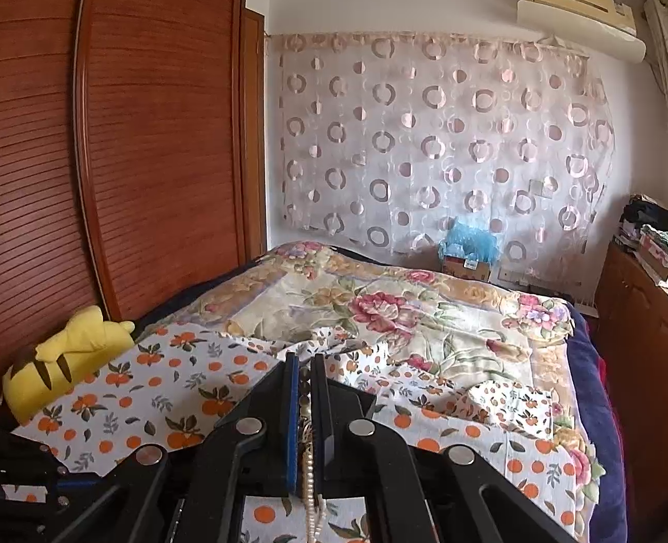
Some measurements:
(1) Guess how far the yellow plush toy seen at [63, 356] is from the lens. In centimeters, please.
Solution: 50.9 centimeters
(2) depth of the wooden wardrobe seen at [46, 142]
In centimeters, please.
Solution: 54.2 centimeters
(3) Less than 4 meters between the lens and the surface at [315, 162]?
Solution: Yes
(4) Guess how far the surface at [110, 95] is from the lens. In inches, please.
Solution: 25.8 inches
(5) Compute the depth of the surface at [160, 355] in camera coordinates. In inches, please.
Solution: 17.5 inches
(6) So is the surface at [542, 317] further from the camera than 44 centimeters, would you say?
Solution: Yes
